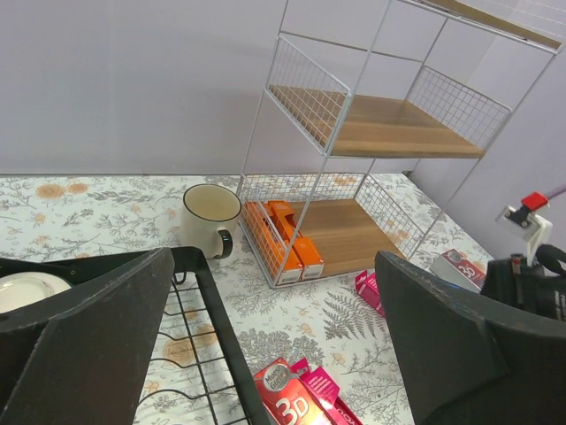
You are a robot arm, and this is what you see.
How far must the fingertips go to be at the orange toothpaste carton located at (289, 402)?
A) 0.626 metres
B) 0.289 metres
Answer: B) 0.289 metres
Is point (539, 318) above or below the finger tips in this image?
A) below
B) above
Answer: A) below
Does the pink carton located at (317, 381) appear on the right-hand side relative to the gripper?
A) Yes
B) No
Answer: A) Yes
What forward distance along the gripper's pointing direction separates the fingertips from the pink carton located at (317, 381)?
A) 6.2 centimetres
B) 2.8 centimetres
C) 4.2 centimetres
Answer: B) 2.8 centimetres
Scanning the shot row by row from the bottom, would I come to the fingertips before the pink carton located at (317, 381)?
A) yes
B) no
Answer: B) no
